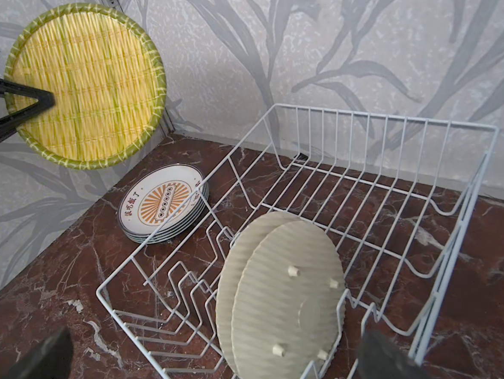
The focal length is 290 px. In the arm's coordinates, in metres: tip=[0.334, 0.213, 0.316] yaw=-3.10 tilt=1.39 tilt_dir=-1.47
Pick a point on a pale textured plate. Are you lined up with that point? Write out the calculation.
Pale textured plate: at (285, 317)
Where the gripper would land if it went straight down: below the image
Error right in the image ≈ 0.011 m
Error up in the image ≈ 0.104 m
Image right, in the arm's axes = (cos(yaw), sin(yaw)) = (cos(-3.10), sin(-3.10)) = (-0.999, -0.042)
Image up, in the arm's axes = (-sin(yaw), cos(yaw)) = (0.042, -0.999)
Move = error right × image right + error up × image up = 0.011 × (-0.999, -0.042) + 0.104 × (0.042, -0.999) = (-0.007, -0.104) m
Target = tip + move = (0.334, 0.213) + (-0.007, -0.104) = (0.327, 0.109) m
Length of the move = √((-0.007)² + (-0.104)²) = 0.104 m
Lined up (within 0.02 m)? 0.104 ≥ 0.02, so no
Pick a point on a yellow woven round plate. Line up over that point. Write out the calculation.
Yellow woven round plate: at (82, 54)
Where the gripper would land if it went straight down: below the image
Error right in the image ≈ -0.149 m
Error up in the image ≈ 0.307 m
Image right, in the arm's axes = (cos(yaw), sin(yaw)) = (cos(-3.10), sin(-3.10)) = (-0.999, -0.042)
Image up, in the arm's axes = (-sin(yaw), cos(yaw)) = (0.042, -0.999)
Move = error right × image right + error up × image up = -0.149 × (-0.999, -0.042) + 0.307 × (0.042, -0.999) = (0.162, -0.300) m
Target = tip + move = (0.334, 0.213) + (0.162, -0.300) = (0.496, -0.087) m
Length of the move = √(0.162² + (-0.300)²) = 0.341 m
Lined up before the move (within 0.02 m)? 0.341 ≥ 0.02, so no
